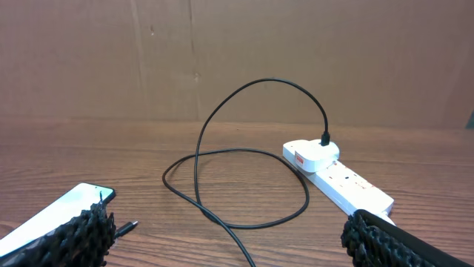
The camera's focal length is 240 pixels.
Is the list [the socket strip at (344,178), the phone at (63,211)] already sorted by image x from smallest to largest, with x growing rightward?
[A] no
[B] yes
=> A
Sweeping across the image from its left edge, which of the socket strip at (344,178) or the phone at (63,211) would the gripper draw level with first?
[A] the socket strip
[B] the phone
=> B
